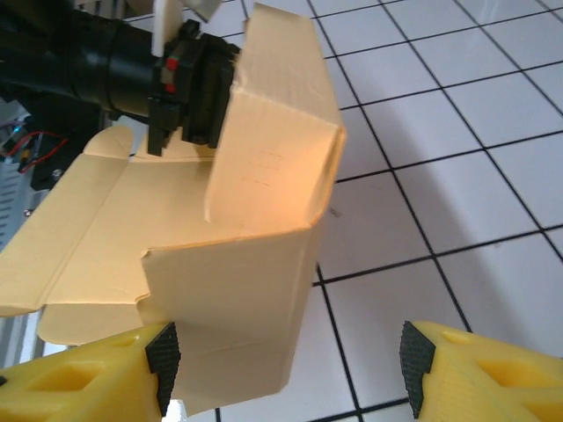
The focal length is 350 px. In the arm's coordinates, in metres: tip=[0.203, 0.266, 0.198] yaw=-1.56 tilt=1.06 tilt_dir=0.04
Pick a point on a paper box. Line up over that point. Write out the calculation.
Paper box: pixel (127, 219)
Where the gripper would land: (303, 409)
Error right in the picture ≈ -0.110 m
Error up in the picture ≈ 0.103 m
Picture right, in the arm's axes = (cos(yaw), sin(yaw)) = (cos(-1.56), sin(-1.56)) = (0.011, -1.000)
Picture up, in the arm's axes = (-sin(yaw), cos(yaw)) = (1.000, 0.011)
Move = error right * picture right + error up * picture up = -0.110 * (0.011, -1.000) + 0.103 * (1.000, 0.011) = (0.102, 0.111) m
Target = tip + move = (0.203, 0.266) + (0.102, 0.111) = (0.305, 0.377) m
Distance to move = sqrt(0.102^2 + 0.111^2) = 0.151 m
Lined up before the move (within 0.02 m)? 0.151 >= 0.02, so no
